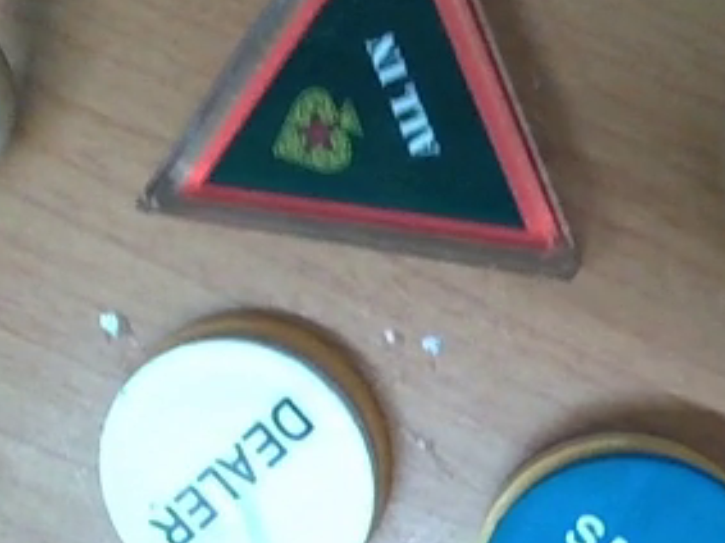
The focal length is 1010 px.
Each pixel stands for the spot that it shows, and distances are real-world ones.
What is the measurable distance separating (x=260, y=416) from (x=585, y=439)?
5.2cm

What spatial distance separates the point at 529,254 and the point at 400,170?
0.078ft

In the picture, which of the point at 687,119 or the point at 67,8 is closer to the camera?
the point at 687,119

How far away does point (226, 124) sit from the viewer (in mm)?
165

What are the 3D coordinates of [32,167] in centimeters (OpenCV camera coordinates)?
(-5.4, -1.7, 18.0)

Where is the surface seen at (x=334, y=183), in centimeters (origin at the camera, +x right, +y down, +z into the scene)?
(-0.4, -1.4, 16.0)

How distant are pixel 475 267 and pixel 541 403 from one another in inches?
0.95

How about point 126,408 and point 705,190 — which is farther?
point 126,408

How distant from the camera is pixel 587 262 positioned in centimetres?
15.3

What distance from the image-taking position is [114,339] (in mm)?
180

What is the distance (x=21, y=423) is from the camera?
188 millimetres

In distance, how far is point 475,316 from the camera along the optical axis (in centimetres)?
16.0

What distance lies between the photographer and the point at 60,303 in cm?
18.2

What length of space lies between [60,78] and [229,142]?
1.28 inches

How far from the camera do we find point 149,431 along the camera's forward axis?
0.172 m

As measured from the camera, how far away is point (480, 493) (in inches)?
6.45

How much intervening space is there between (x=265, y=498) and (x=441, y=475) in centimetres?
2.9

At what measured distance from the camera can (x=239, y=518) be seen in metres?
0.169

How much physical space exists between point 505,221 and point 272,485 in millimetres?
57

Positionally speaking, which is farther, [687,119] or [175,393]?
[175,393]

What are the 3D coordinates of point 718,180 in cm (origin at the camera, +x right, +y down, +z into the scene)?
(5.3, -1.4, 14.5)
